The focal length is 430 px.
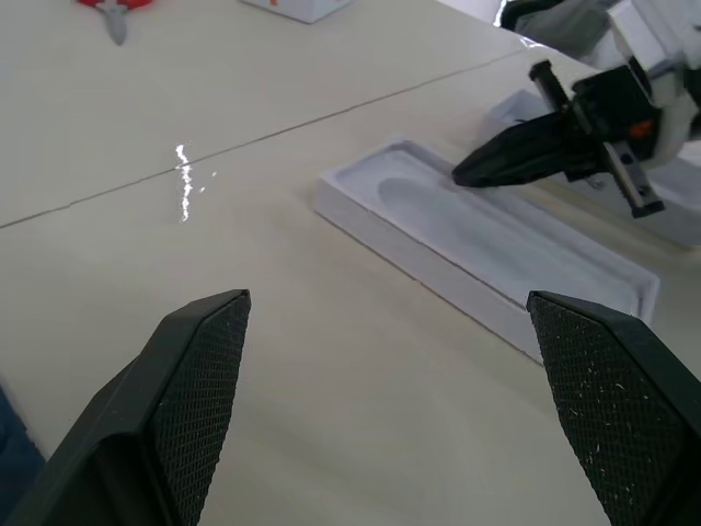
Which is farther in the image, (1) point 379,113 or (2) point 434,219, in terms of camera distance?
(1) point 379,113

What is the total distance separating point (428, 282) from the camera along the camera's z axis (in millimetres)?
218

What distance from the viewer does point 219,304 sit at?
0.084m

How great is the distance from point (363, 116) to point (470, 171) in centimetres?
11.8

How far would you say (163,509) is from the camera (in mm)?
61

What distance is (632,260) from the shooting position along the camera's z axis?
0.902ft

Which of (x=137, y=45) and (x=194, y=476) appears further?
(x=137, y=45)

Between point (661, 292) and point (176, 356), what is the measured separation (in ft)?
0.933

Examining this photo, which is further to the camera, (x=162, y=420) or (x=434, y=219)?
(x=434, y=219)

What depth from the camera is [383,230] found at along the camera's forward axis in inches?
8.94

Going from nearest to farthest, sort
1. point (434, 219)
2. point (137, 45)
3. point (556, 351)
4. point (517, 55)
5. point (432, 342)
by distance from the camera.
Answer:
point (556, 351) → point (432, 342) → point (434, 219) → point (137, 45) → point (517, 55)

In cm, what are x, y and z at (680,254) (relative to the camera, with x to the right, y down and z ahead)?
(22.5, -0.7, 29.2)

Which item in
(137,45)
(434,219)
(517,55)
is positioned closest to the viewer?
(434,219)

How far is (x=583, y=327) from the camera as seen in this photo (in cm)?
8.0

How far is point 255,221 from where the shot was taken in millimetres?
229

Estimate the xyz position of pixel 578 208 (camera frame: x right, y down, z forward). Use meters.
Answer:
(0.163, -0.041, 0.307)

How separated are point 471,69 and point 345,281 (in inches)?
15.15

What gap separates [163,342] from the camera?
0.070 m

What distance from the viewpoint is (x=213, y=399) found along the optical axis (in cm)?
7.7

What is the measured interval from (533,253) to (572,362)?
186 mm

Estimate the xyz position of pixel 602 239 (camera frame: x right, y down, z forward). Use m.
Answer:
(0.167, -0.017, 0.284)

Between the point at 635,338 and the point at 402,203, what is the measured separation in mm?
200

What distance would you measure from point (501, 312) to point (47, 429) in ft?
0.610
